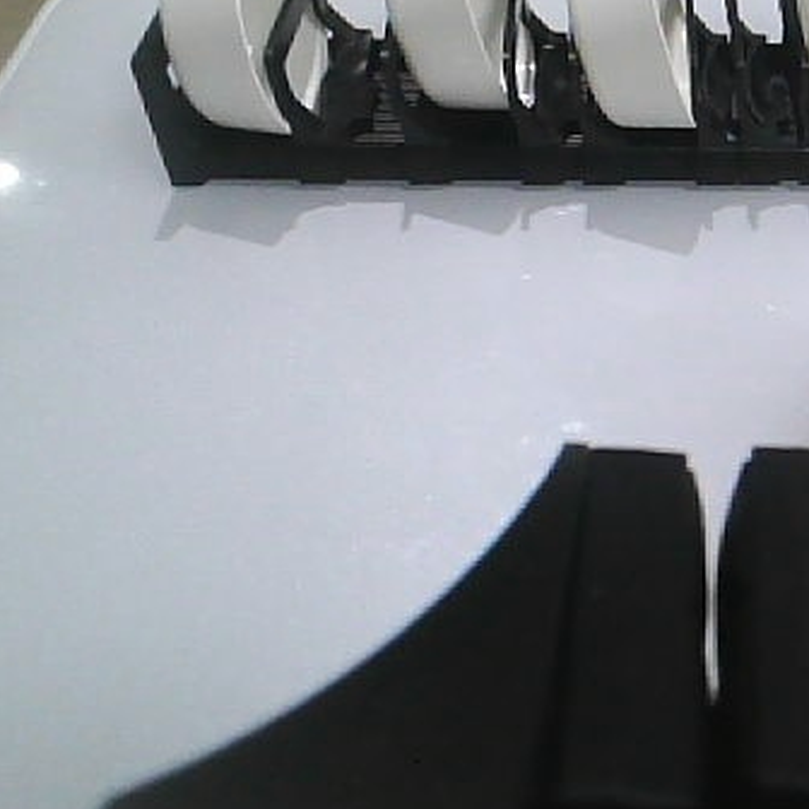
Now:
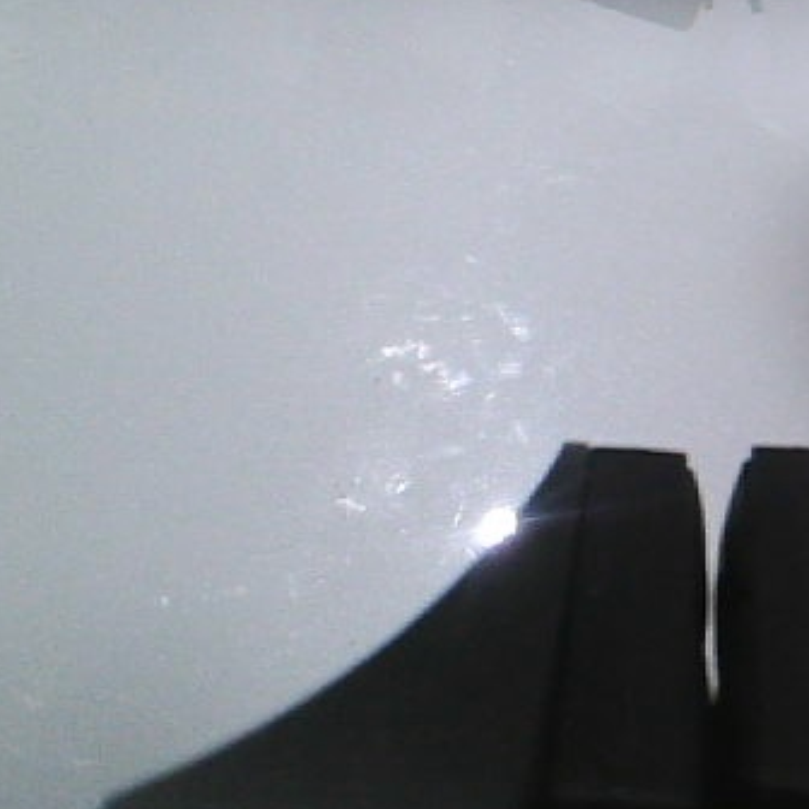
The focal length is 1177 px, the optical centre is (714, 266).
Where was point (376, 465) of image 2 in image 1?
hidden
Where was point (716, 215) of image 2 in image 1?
[724, 451]
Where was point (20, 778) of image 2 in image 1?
out of view
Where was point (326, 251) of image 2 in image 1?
[358, 521]
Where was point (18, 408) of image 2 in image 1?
[80, 711]
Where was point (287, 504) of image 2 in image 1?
hidden
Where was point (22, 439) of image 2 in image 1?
[86, 744]
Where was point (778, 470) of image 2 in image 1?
on the gripper
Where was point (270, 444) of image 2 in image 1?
hidden
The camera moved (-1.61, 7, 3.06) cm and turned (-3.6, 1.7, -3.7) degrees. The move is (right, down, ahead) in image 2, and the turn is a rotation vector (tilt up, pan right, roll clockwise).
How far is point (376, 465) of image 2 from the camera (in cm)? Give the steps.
In image 1: hidden, so can't triangulate
Depth: about 39.6 cm
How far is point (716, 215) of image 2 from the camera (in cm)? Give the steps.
In image 1: (724, 451)
Lens distortion: small
Without the rotation = (724, 451) rotated by (3.6, -1.7, 3.7) degrees = (680, 375)
Disparity in y = 375 - 215 = 160 px
Pixels from centre = 375 - 266 = 109 px
Depth = (focal length * move down - pixels from centre * move ahead) / disparity = (1177 * 7 - 109 * 3.06) / 160 = (8239 - 333.54) / 160 = 7905.46 / 160 = 49.4 cm
